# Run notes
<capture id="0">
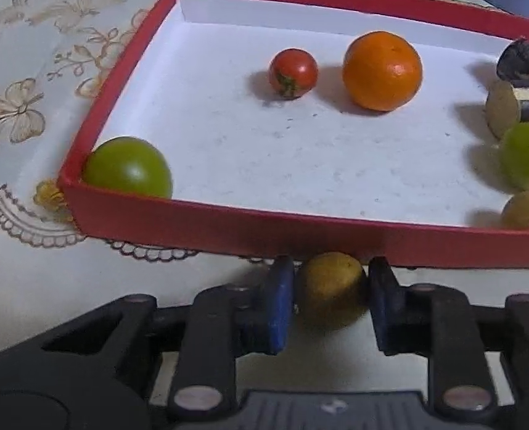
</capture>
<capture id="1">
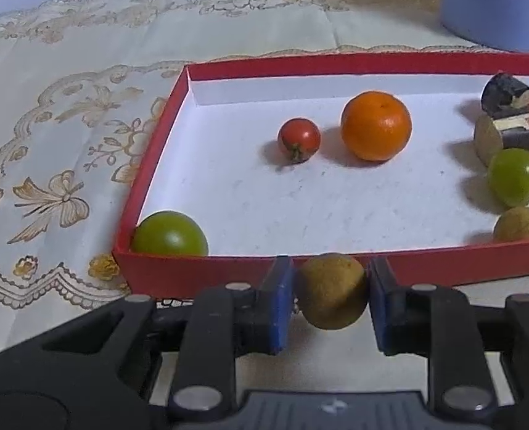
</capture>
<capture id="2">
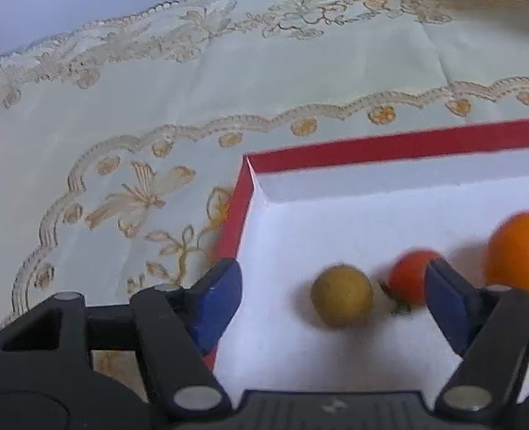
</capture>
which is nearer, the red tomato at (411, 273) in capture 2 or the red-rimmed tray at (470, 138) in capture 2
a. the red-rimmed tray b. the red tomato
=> b
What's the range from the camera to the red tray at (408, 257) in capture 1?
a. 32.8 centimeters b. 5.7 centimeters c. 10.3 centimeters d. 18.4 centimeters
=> d
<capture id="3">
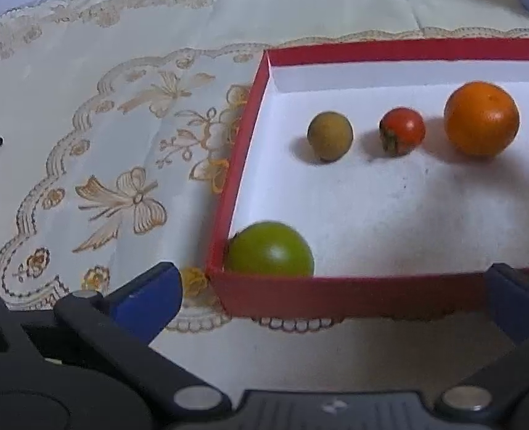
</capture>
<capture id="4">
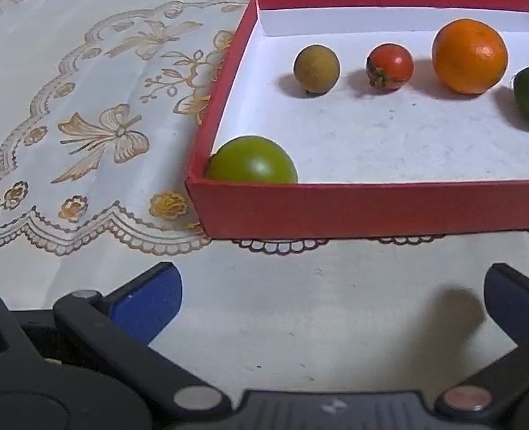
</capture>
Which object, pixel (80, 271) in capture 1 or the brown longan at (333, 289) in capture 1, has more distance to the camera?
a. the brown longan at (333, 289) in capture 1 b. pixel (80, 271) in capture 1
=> b
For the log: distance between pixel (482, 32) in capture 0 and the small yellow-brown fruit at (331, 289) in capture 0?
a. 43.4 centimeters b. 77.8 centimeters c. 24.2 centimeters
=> c
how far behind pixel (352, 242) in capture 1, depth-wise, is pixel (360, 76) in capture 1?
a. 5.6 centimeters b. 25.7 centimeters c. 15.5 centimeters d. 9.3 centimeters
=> d
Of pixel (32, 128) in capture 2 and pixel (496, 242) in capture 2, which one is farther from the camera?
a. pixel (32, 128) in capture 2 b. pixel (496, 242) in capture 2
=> a
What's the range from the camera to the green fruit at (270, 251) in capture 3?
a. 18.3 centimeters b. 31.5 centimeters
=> a
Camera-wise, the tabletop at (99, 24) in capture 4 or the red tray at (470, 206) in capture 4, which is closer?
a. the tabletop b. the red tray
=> b
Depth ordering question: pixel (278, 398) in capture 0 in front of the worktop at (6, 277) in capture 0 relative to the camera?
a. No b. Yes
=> b
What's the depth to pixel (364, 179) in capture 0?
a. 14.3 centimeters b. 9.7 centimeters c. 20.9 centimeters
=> c
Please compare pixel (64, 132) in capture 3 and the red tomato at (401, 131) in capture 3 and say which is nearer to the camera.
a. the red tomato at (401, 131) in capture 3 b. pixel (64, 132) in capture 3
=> a
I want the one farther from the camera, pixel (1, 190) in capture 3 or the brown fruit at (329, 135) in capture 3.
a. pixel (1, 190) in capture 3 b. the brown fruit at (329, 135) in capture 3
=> a
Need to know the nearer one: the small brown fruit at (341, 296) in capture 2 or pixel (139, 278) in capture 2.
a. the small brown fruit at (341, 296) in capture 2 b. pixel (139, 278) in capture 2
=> a
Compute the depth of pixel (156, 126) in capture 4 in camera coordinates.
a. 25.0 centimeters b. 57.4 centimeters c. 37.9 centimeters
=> a
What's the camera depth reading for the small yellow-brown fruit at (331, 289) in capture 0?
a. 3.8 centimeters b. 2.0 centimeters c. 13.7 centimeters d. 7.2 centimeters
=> c
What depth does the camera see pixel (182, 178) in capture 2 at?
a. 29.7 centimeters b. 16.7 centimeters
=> a
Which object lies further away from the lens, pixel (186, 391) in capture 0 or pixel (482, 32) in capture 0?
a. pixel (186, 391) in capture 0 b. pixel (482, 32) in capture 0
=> b
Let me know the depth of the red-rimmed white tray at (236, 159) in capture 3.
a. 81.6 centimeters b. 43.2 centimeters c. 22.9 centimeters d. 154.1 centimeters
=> c
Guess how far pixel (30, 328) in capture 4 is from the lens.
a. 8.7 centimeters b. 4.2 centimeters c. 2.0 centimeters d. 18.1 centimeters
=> a
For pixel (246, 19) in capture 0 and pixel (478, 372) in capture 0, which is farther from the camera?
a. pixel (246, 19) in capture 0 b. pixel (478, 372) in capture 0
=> a
